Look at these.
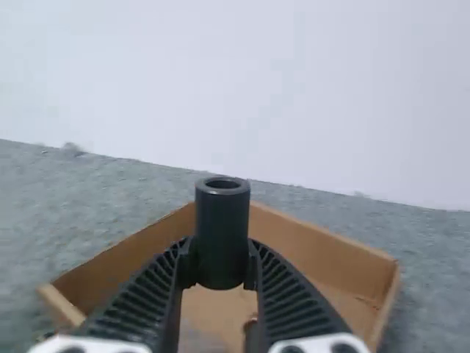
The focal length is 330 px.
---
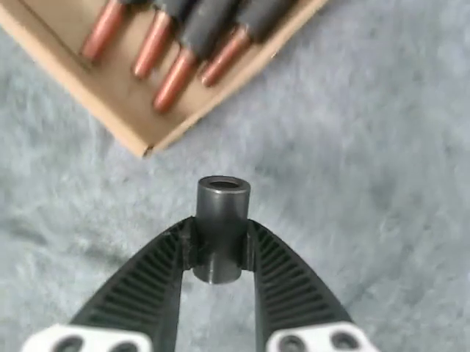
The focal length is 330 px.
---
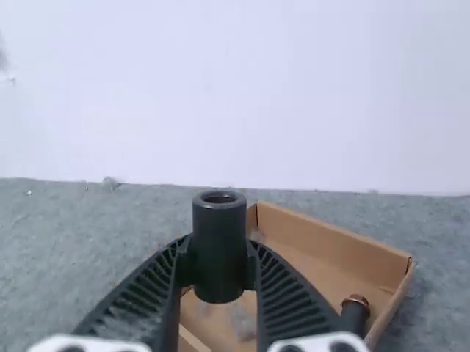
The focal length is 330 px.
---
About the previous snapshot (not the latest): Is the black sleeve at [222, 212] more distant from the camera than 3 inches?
Yes.
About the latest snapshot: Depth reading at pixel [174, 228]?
15.9 inches.
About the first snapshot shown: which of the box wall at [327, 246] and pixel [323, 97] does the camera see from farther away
Pixel [323, 97].
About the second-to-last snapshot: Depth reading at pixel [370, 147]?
7.3 inches.
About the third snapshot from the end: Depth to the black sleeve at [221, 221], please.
4.3 inches.
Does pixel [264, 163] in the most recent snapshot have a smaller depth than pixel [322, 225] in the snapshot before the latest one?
No.
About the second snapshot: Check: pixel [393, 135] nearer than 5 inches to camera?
No.
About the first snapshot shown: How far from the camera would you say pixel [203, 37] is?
14.5 inches.
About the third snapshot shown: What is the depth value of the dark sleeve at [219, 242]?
4.3 inches.
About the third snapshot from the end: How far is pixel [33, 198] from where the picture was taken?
14.5 inches.
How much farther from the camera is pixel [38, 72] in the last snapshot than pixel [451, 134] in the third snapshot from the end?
5.6 inches.
